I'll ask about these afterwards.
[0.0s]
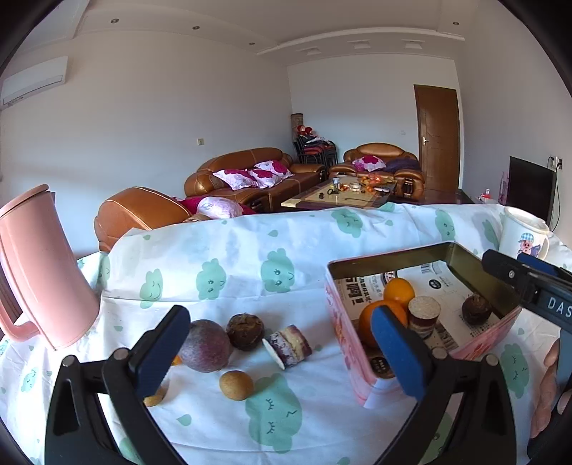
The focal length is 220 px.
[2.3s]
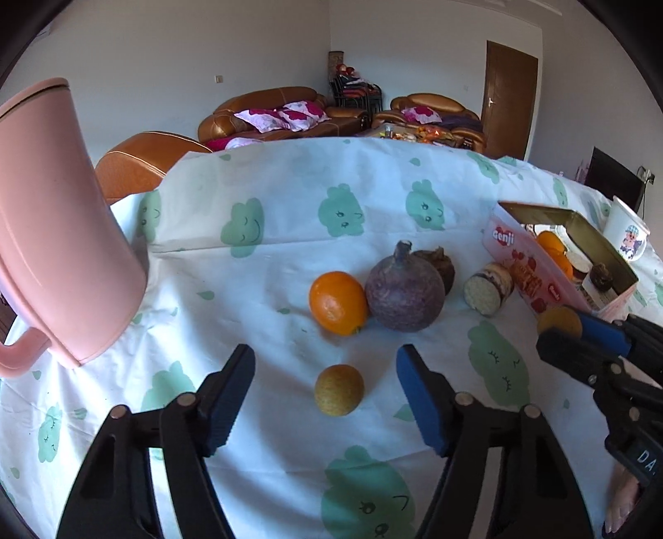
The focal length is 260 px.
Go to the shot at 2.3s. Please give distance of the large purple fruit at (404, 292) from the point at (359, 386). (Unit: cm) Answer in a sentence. The distance from the large purple fruit at (404, 292) to the point at (359, 386) is 5 cm.
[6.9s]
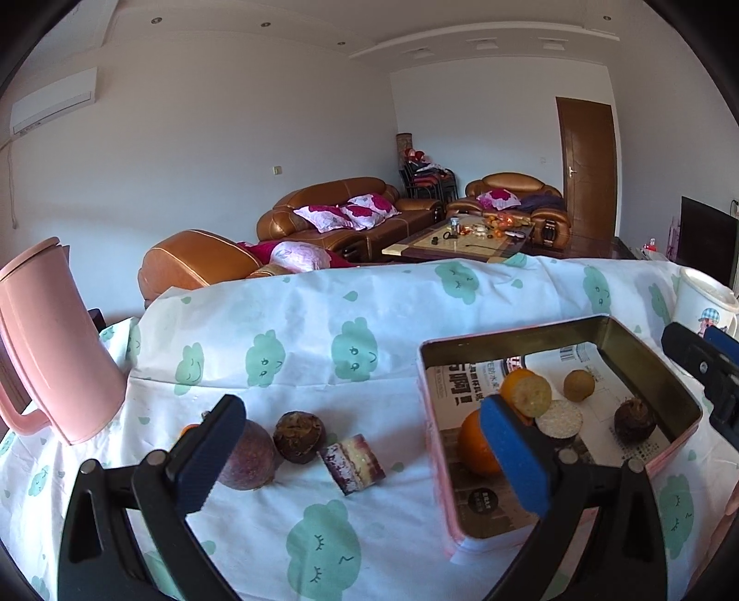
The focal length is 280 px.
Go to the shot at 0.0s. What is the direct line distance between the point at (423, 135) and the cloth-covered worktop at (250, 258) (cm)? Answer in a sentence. In the real scene, the point at (423, 135) and the cloth-covered worktop at (250, 258) are separated by 447 cm, point to point.
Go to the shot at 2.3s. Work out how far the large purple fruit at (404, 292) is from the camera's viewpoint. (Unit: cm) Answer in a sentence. The camera's distance to the large purple fruit at (404, 292) comes out to 13 cm.
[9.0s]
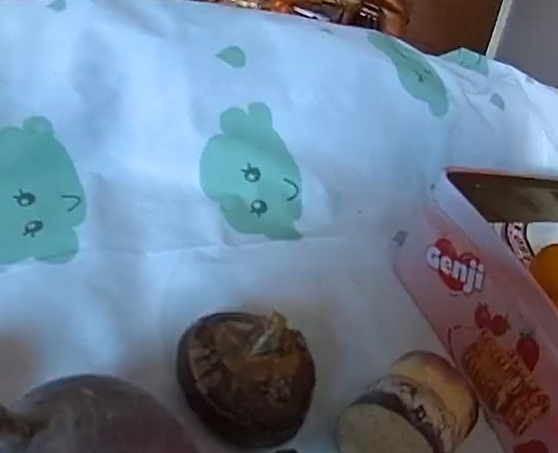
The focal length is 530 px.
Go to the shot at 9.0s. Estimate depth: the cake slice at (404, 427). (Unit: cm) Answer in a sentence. The cake slice at (404, 427) lies at roughly 12 cm from the camera.
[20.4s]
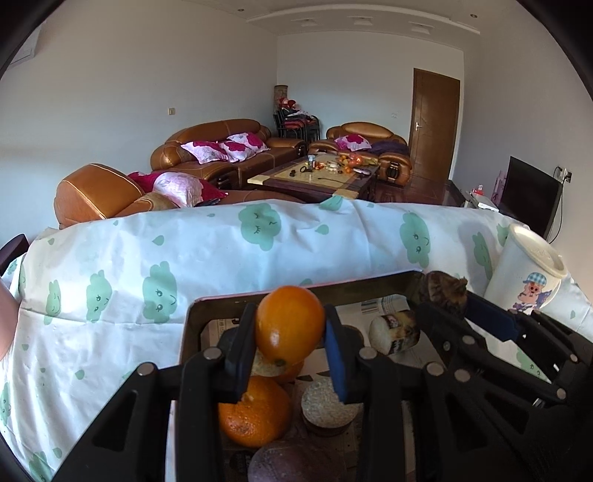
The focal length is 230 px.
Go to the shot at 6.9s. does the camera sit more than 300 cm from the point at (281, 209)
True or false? false
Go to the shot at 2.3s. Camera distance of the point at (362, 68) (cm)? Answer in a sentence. The point at (362, 68) has a depth from the camera of 309 cm.
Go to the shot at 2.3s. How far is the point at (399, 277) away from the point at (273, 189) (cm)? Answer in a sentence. Measured point to point, the point at (399, 277) and the point at (273, 189) are 16 cm apart.
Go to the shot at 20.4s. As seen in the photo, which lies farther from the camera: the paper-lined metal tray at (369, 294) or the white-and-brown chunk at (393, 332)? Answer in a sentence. Checking the paper-lined metal tray at (369, 294) against the white-and-brown chunk at (393, 332), the farther from the camera turns out to be the paper-lined metal tray.
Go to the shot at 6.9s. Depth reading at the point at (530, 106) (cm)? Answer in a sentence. From the look of it, the point at (530, 106) is 263 cm from the camera.
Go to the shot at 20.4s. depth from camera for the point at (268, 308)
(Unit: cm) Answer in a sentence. The point at (268, 308) appears at a camera distance of 10 cm.
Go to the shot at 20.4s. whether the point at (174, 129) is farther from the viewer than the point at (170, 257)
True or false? true
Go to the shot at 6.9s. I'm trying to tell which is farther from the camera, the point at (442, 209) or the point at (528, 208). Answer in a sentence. Comparing the point at (528, 208) and the point at (442, 209), the more distant object is the point at (442, 209).
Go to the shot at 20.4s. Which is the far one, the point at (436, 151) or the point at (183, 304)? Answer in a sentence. Out of the point at (436, 151) and the point at (183, 304), the one further from the camera is the point at (436, 151).
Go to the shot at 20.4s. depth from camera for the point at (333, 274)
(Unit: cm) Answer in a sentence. From the look of it, the point at (333, 274) is 22 cm from the camera.
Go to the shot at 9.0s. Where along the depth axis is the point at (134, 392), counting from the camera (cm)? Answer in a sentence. From the lens, the point at (134, 392) is about 10 cm away.
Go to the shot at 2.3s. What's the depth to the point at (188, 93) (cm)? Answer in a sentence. Along the camera's viewing axis, the point at (188, 93) is 164 cm out.
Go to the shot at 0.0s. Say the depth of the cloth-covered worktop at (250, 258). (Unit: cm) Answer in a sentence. The cloth-covered worktop at (250, 258) appears at a camera distance of 30 cm.
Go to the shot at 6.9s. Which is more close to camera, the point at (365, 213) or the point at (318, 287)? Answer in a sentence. Checking the point at (365, 213) against the point at (318, 287), the one with less depth is the point at (318, 287).
